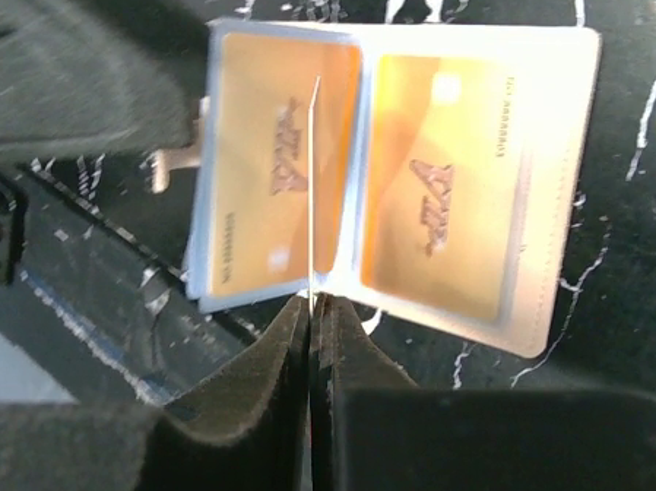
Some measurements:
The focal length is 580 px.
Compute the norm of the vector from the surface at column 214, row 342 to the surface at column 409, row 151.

Approx. 14.7 cm

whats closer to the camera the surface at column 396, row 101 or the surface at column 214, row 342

The surface at column 396, row 101

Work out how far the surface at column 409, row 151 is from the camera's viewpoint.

Approx. 19.8 cm

